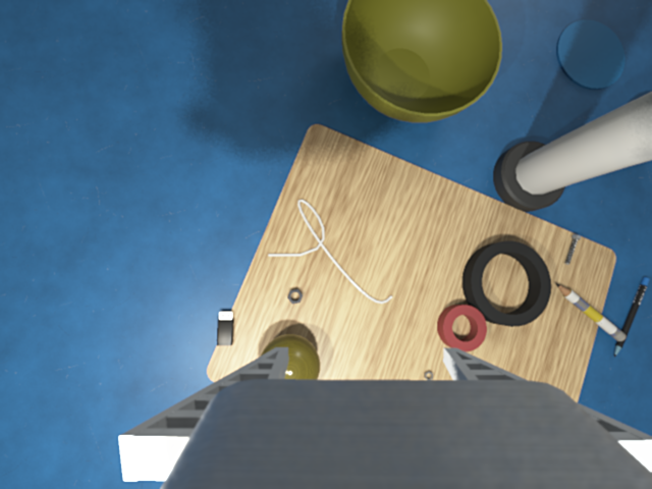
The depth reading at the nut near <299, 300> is 44.1 cm.
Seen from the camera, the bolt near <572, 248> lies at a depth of 49.1 cm.
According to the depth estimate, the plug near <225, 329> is 42.7 cm from the camera.
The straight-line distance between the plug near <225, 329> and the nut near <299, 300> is 8.9 cm.
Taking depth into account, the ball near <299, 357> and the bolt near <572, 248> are 38.1 cm apart.
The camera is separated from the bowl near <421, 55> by 50.2 cm.
